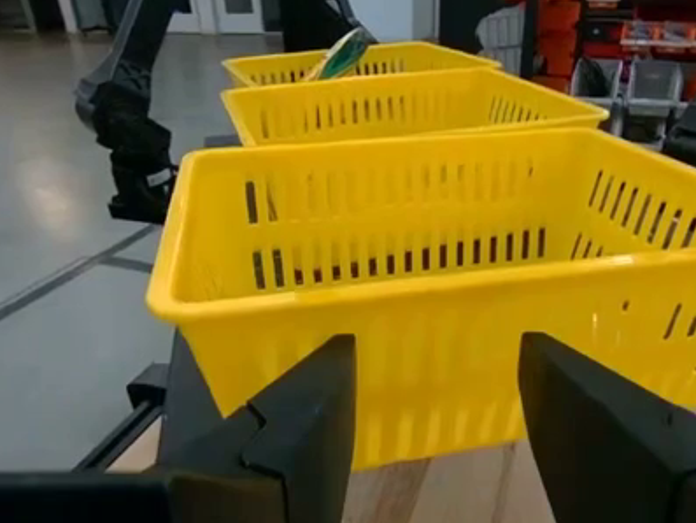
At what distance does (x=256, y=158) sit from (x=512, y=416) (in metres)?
0.127

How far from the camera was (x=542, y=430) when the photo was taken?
0.297 ft

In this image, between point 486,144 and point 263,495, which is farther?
point 486,144

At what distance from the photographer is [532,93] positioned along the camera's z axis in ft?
0.912

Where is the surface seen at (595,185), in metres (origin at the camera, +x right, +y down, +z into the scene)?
(0.096, -0.030, 0.212)

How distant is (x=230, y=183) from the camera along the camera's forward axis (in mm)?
207

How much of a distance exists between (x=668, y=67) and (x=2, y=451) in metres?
2.255

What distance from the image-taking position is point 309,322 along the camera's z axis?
11.4 centimetres

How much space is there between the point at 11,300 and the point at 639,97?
7.688 feet

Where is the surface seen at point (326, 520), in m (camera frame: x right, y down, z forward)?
(-0.003, 0.035, 0.077)

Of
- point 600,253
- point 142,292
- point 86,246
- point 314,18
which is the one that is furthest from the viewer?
point 86,246

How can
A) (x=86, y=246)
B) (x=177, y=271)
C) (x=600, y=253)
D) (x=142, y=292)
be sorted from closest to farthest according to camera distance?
(x=177, y=271)
(x=600, y=253)
(x=142, y=292)
(x=86, y=246)

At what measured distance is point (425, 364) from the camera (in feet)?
0.415

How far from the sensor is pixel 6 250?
2524 millimetres

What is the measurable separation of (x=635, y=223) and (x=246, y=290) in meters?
0.144

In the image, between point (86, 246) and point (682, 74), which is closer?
point (682, 74)

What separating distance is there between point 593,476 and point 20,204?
11.154 feet

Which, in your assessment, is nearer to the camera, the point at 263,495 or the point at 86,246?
the point at 263,495

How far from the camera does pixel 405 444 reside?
14.0cm

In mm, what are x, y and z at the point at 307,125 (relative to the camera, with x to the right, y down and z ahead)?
(-22, -75, 311)

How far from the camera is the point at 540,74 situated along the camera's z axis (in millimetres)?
2374

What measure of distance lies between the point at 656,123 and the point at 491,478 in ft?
6.275

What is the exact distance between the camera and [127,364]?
1792 mm
